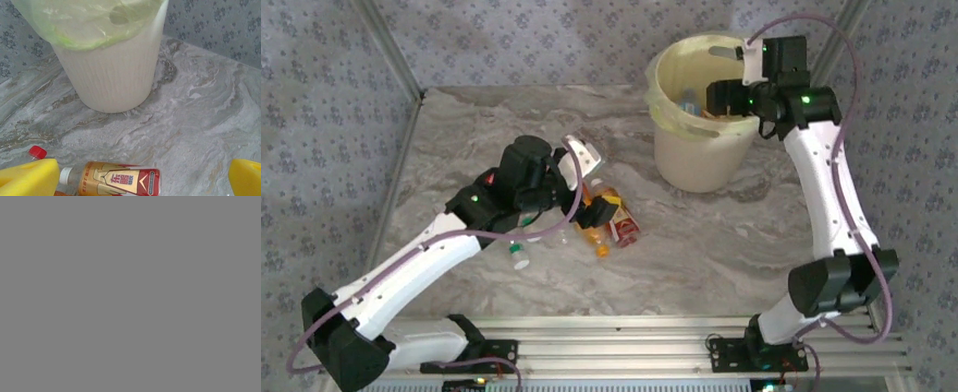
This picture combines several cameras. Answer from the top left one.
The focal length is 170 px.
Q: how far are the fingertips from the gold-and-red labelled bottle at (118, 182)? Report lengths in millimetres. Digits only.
218
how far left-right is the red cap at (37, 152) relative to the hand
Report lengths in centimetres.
left by 20.7
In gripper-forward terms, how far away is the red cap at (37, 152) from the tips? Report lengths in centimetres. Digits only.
18.8
